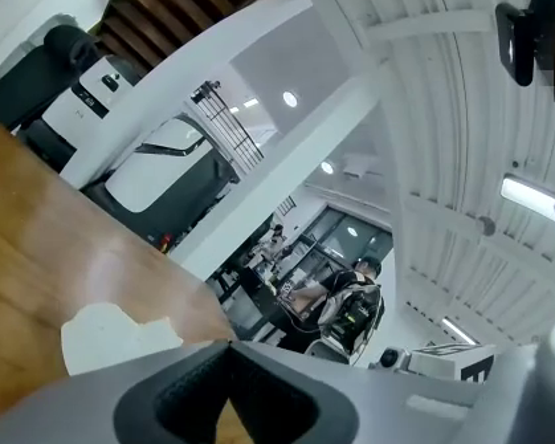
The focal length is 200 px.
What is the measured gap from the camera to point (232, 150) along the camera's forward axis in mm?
6644

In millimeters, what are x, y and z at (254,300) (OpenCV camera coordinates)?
(-144, 547, 1328)

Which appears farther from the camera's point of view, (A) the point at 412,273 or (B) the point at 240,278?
(A) the point at 412,273

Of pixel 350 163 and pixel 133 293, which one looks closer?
pixel 133 293

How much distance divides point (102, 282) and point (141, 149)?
129.1 cm

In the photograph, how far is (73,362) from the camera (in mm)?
95

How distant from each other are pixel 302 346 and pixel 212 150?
149.8cm

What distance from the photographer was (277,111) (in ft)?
21.232

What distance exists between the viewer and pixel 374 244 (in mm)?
6384

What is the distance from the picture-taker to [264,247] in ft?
6.995

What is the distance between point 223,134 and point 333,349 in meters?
6.777

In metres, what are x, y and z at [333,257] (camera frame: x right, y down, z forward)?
(1.828, 1.131, 6.535)

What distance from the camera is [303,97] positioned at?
5.330 meters

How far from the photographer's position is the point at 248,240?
6.751 feet

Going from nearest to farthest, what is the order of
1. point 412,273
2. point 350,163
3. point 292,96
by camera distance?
point 412,273
point 292,96
point 350,163

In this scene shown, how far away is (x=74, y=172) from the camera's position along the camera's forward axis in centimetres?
74.4

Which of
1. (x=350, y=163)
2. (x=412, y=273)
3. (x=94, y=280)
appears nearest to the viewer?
(x=94, y=280)

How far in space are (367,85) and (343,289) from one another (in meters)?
1.549

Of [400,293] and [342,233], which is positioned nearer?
[400,293]

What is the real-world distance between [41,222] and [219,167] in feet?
4.241

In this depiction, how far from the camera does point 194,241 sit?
1.125 m

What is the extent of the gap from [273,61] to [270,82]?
31.03 inches

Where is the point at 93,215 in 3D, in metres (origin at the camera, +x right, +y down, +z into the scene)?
(-0.456, -0.030, 0.370)
